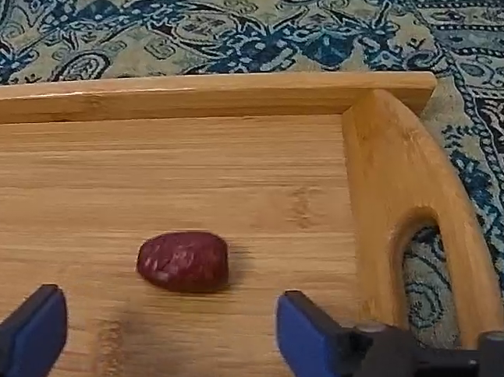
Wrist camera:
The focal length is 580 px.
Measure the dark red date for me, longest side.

3.0cm

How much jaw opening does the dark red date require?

2.0cm

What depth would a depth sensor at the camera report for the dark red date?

18.7cm

